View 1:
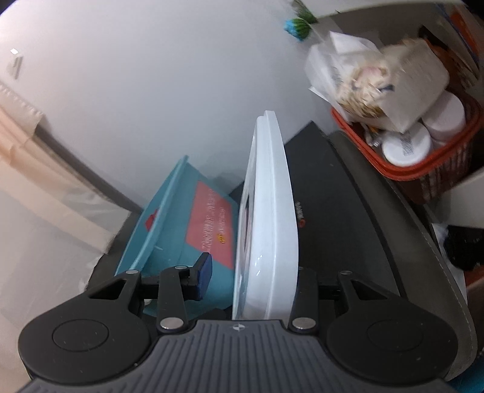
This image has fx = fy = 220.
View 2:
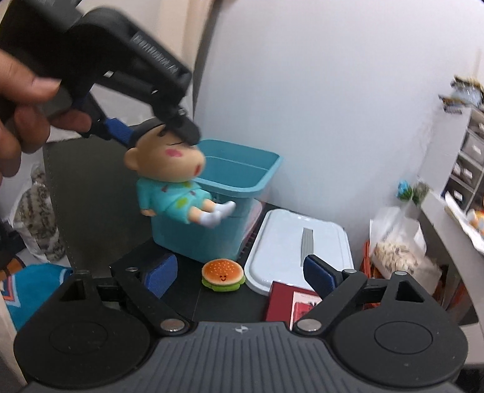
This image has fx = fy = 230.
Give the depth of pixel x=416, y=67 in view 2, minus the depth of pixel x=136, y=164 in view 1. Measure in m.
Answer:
-0.178m.
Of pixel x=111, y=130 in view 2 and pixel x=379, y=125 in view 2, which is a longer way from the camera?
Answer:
Pixel x=379, y=125 in view 2.
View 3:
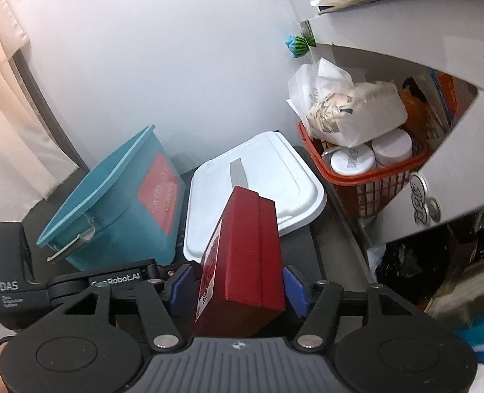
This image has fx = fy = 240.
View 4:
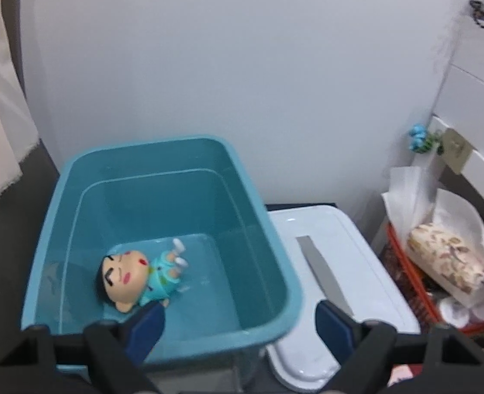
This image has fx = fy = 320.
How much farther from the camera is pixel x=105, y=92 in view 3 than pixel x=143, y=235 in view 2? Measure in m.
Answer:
0.109m.
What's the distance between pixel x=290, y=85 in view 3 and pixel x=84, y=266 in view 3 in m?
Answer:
0.451m.
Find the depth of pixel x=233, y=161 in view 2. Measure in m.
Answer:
0.504m.
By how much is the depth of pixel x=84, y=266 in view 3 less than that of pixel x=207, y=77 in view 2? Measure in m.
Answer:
0.224m.
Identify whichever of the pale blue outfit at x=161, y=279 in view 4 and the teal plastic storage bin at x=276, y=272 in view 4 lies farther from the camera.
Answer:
The pale blue outfit.
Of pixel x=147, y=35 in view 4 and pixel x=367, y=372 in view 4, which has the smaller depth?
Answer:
Pixel x=367, y=372 in view 4.
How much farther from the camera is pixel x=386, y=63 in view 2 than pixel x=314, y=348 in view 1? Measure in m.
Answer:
0.320m.
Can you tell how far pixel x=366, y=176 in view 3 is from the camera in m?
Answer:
0.230m.
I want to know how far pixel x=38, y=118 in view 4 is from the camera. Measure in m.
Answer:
0.353m.
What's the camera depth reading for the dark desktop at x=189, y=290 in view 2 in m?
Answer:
0.260m.
